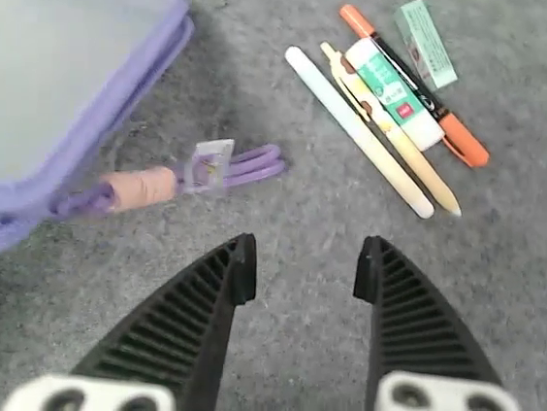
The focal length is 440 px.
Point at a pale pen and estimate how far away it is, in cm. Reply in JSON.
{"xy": [358, 134], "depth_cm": 28.7}
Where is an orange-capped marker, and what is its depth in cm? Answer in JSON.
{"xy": [465, 149], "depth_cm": 28.6}
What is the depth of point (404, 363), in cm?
8.3
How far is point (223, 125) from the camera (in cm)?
28.7
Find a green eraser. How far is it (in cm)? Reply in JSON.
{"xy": [426, 42], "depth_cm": 28.8}
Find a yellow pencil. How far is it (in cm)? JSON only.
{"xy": [406, 149], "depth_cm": 28.6}
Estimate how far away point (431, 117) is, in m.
0.283
